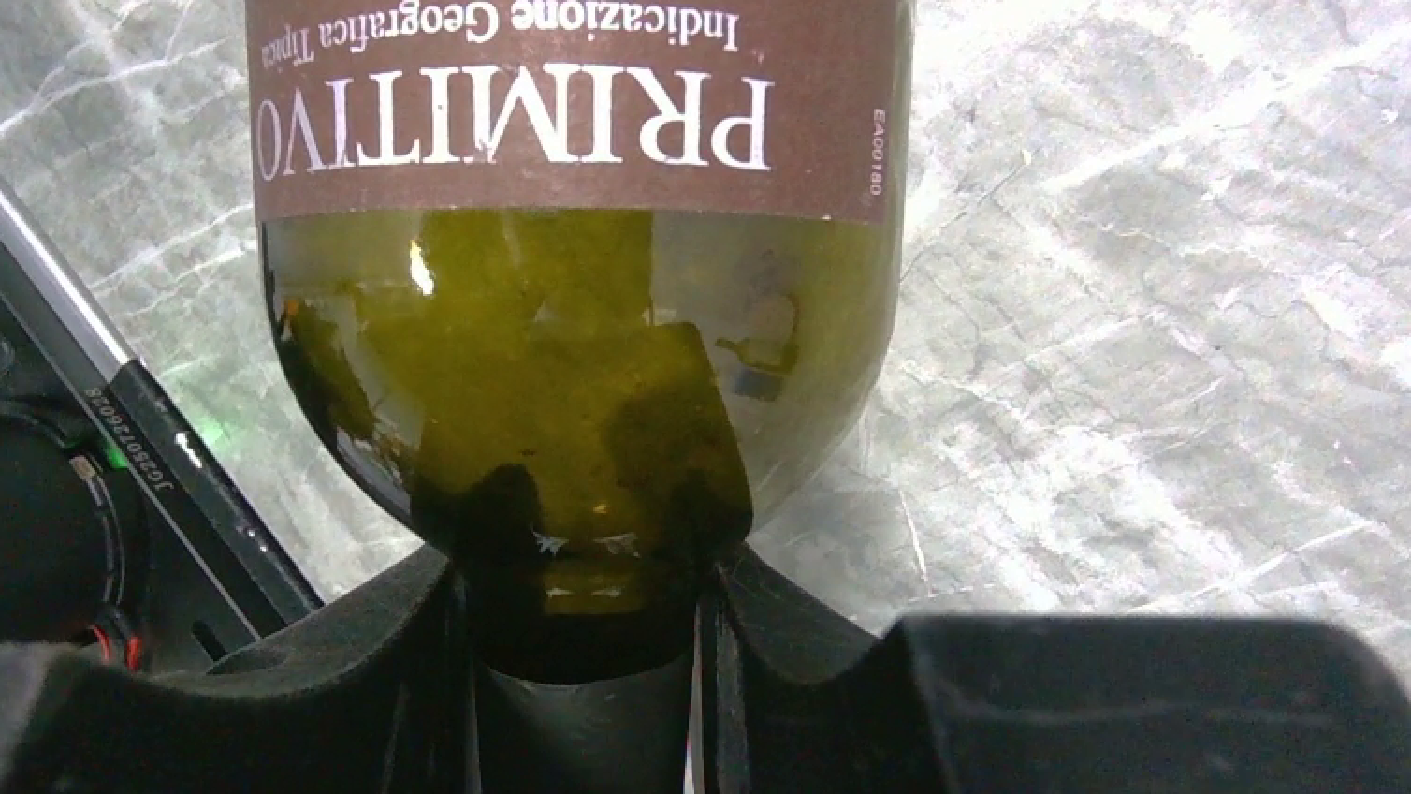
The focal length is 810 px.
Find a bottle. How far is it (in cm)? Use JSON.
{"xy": [581, 152], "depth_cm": 7.6}
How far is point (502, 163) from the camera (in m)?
0.076
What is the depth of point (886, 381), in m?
0.154
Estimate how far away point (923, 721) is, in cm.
3.6
